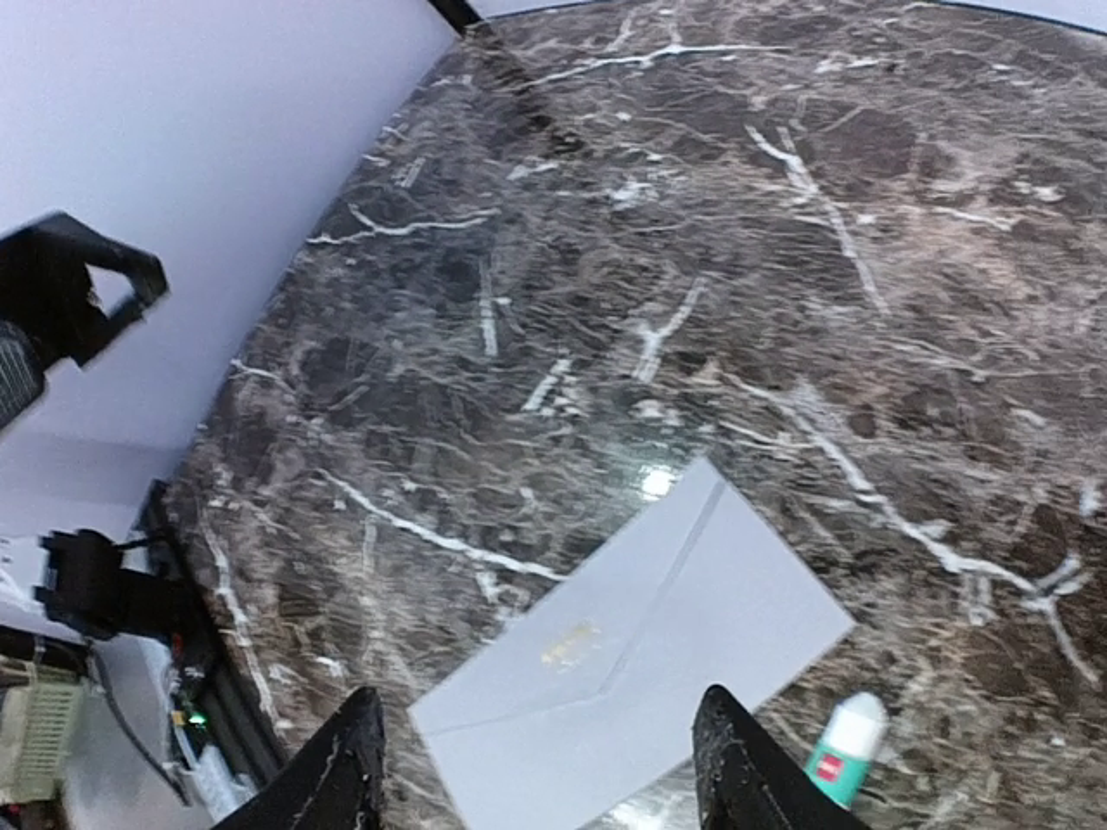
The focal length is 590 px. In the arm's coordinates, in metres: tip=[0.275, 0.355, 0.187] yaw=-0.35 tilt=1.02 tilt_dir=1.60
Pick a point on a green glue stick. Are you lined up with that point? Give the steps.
Green glue stick: at (851, 739)
Going straight down, the gripper lands at: (751, 692)
Gap right in the picture ~ 0.044 m
Gap up in the picture ~ -0.023 m
Picture right, in the arm's axes = (cos(yaw), sin(yaw)) = (cos(-0.35), sin(-0.35)) = (0.939, -0.343)
Picture up, in the arm's axes = (-sin(yaw), cos(yaw)) = (0.343, 0.939)
Move = gap right * picture right + gap up * picture up = 0.044 * (0.939, -0.343) + (-0.023) * (0.343, 0.939) = (0.033, -0.037) m
New position = tip + move = (0.275, 0.355) + (0.033, -0.037) = (0.308, 0.318) m
Distance to move = sqrt(0.033**2 + (-0.037)**2) = 0.050 m
Lined up (within 0.02 m)? 0.050 >= 0.02, so no
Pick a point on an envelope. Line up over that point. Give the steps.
Envelope: at (571, 713)
Going straight down, the gripper lands at: (751, 692)
Gap right in the picture ~ -0.088 m
Gap up in the picture ~ -0.006 m
Picture right, in the arm's axes = (cos(yaw), sin(yaw)) = (cos(-0.35), sin(-0.35)) = (0.939, -0.343)
Picture up, in the arm's axes = (-sin(yaw), cos(yaw)) = (0.343, 0.939)
Move = gap right * picture right + gap up * picture up = -0.088 * (0.939, -0.343) + (-0.006) * (0.343, 0.939) = (-0.085, 0.025) m
New position = tip + move = (0.275, 0.355) + (-0.085, 0.025) = (0.190, 0.380) m
Distance to move = sqrt((-0.085)**2 + 0.025**2) = 0.089 m
Lined up already (within 0.02 m)? 0.089 >= 0.02, so no
